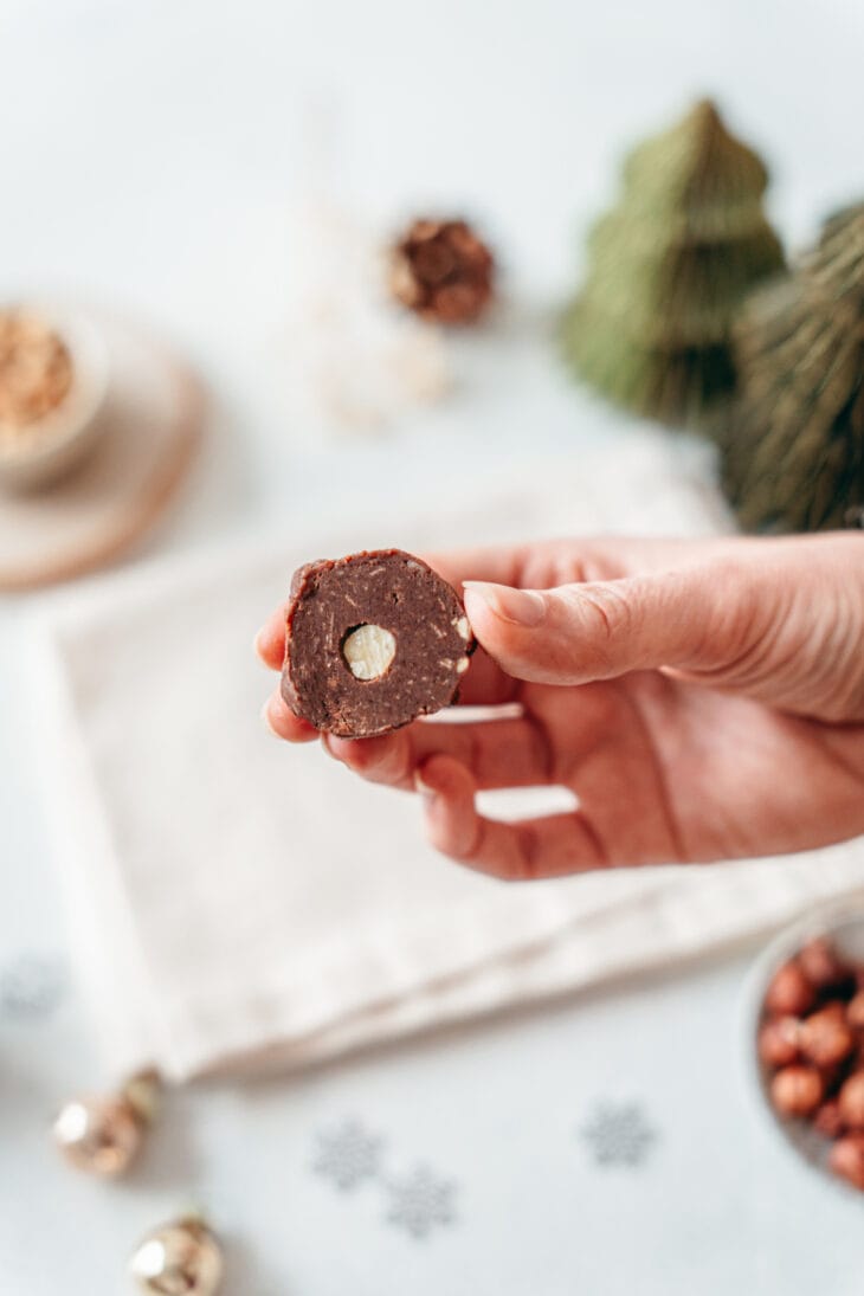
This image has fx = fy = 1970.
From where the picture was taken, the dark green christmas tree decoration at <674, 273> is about 57 cm away.
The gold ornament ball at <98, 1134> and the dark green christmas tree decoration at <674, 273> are 29 cm apart.
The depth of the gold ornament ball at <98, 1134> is 50 cm.
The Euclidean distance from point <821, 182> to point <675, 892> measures 27 cm.
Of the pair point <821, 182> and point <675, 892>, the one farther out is point <821, 182>.
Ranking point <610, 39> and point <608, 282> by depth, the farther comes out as point <610, 39>.
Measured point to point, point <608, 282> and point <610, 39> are 15 cm apart.
